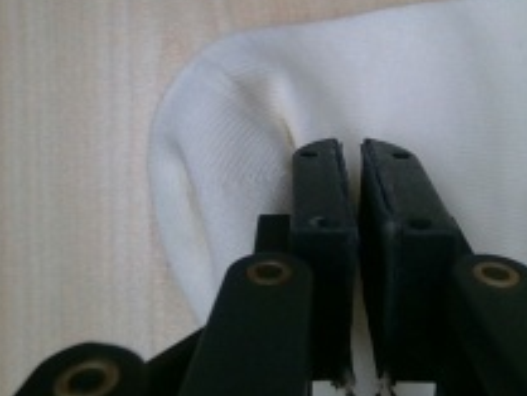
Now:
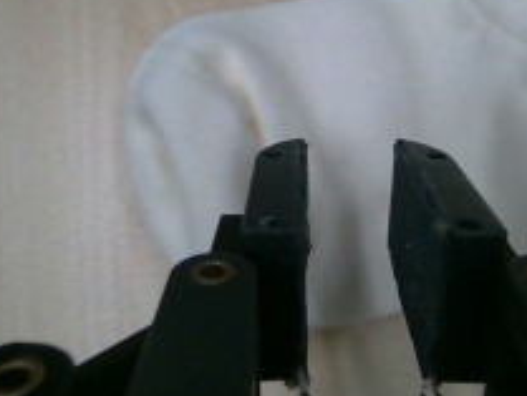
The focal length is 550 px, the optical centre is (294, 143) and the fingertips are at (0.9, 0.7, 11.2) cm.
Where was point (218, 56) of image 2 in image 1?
[263, 87]
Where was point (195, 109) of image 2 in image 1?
[231, 145]
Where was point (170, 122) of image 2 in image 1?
[201, 156]
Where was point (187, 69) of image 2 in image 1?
[227, 98]
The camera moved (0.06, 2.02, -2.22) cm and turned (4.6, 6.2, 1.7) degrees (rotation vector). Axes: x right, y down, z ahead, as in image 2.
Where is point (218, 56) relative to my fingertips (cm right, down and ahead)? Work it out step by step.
Match in image 1: (263, 87)
Lens distortion: small
Corrected for the turn = (263, 87) rotated by (-4.6, -6.2, -1.7) degrees = (202, 133)
Disparity in y = 133 - 56 = 77 px
Pixels from centre = 133 - 143 = -10 px
Depth = (focal length * move down - pixels from centre * move ahead) / disparity = (550 * 2.02 - (-10) * (-2.22)) / 77 = (1111 - 22.2) / 77 = 1088.8 / 77 = 14.1 cm
Right of the camera = (x - centre x) * depth / focal length = (218 - 294) * 14.1 / 550 = -1.9 cm
Down from the camera = (y - centre y) * depth / focal length = (56 - 143) * 14.1 / 550 = -2.2 cm
From the fingertips = (right, down, depth) - fingertips = (-1.9, -2.2, 14.1) - (0.9, 0.7, 11.2) = (-2.8, -2.9, 2.9) cm
Between the fingers? no
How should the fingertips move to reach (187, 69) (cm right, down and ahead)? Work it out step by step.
Match in image 1: (227, 98)
Lens distortion: small
Corrected for the turn = (227, 98) rotated by (-4.6, -6.2, -1.7) degrees = (165, 145)
Disparity in y = 145 - 69 = 76 px
Pixels from centre = 145 - 143 = 2 px
Depth = (focal length * move down - pixels from centre * move ahead) / disparity = (550 * 2.02 - 2 * (-2.22)) / 76 = (1111 - (-4.44)) / 76 = 1115.44 / 76 = 14.7 cm
Right of the camera = (x - centre x) * depth / focal length = (187 - 294) * 14.7 / 550 = -2.9 cm
Down from the camera = (y - centre y) * depth / focal length = (69 - 143) * 14.7 / 550 = -2.0 cm
From the fingertips = (right, down, depth) - fingertips = (-2.9, -2.0, 14.7) - (0.9, 0.7, 11.2) = (-3.8, -2.7, 3.5) cm
Between the fingers? no
